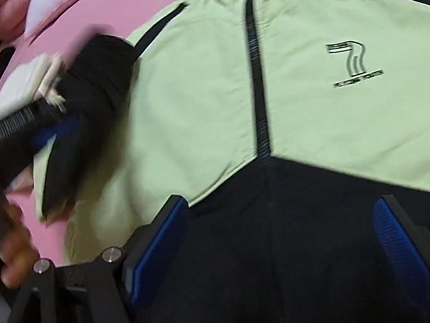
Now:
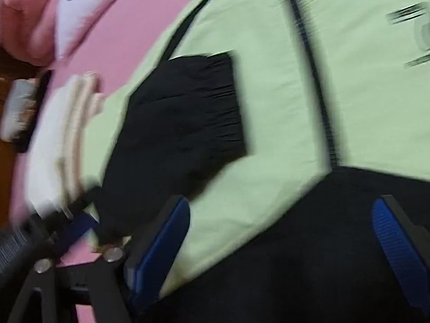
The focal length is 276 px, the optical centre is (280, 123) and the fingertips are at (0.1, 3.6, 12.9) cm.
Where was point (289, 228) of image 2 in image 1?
[219, 202]
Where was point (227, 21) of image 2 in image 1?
[194, 31]
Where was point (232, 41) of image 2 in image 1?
[195, 49]
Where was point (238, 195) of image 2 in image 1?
[179, 172]
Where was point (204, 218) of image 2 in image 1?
[147, 189]
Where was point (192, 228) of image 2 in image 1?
[135, 197]
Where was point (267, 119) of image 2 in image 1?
[215, 115]
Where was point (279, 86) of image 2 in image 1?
[228, 91]
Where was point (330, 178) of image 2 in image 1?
[256, 163]
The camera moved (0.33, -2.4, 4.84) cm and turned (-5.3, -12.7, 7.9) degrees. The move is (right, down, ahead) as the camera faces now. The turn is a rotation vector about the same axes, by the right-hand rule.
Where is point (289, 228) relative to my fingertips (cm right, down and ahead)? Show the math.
In image 1: (219, 202)
Lens distortion: small
Without the rotation = (219, 202) rotated by (5.3, 12.7, -7.9) degrees = (291, 177)
Parallax in y = 177 - 228 = -51 px
Pixels from centre = 177 - 123 = 54 px
Depth = (focal length · move down - pixels from centre · move ahead) / parallax = (276 · (-2.4) - 54 · 4.84) / (-51) = (-662.4 - 261.36) / (-51) = -923.76 / (-51) = 18.1 cm
Right of the camera ≈ 0.6 cm
Down from the camera ≈ 7.3 cm
From the fingertips = (right, down, depth) - fingertips = (0.6, 7.3, 18.1) - (0.1, 3.6, 12.9) = (0.5, 3.7, 5.2) cm
Between the fingers? no
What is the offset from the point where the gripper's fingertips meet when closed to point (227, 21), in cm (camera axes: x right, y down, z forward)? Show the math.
In image 1: (194, 31)
Lens distortion: too large to triangulate
Estimated depth ≈ 26.8 cm
Right of the camera ≈ -5.5 cm
Down from the camera ≈ -10.5 cm
From the fingertips = (right, down, depth) - fingertips = (-5.5, -10.5, 26.8) - (0.1, 3.6, 12.9) = (-5.6, -14.1, 13.9) cm
Between the fingers? no
